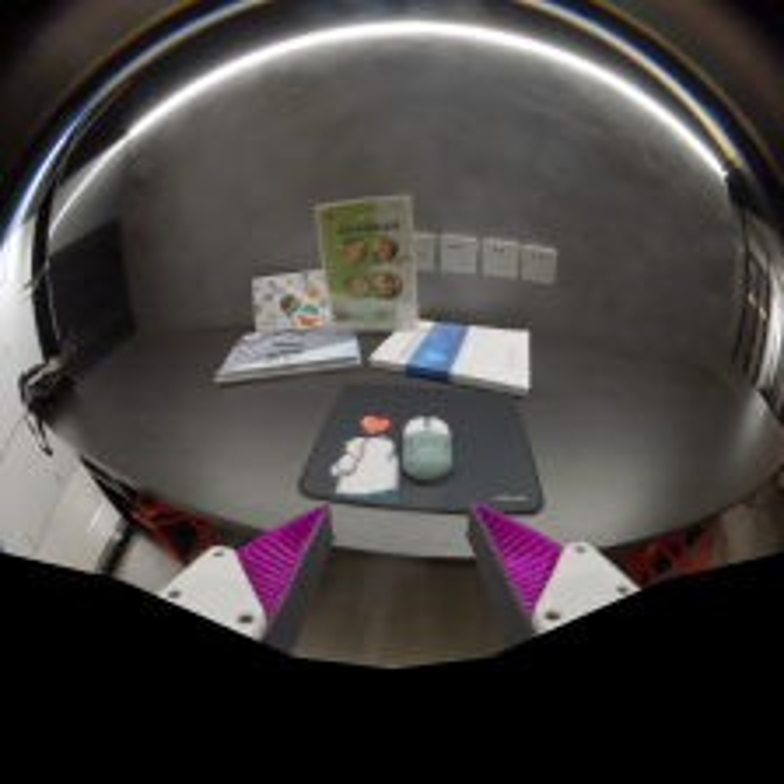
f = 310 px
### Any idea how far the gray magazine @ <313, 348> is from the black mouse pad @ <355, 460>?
About 34.1cm.

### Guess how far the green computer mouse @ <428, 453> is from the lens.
About 35.7cm.

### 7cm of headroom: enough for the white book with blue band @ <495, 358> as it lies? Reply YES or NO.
YES.

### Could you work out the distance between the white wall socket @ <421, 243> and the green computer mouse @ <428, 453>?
About 52.0cm.

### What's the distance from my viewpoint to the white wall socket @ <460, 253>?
About 66.0cm.

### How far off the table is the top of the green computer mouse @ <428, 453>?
About 3.1cm.

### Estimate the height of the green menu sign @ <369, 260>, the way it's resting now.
About 30.8cm.

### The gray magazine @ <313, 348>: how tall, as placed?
About 2.4cm.

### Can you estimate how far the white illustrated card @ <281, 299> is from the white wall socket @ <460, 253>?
About 45.9cm.

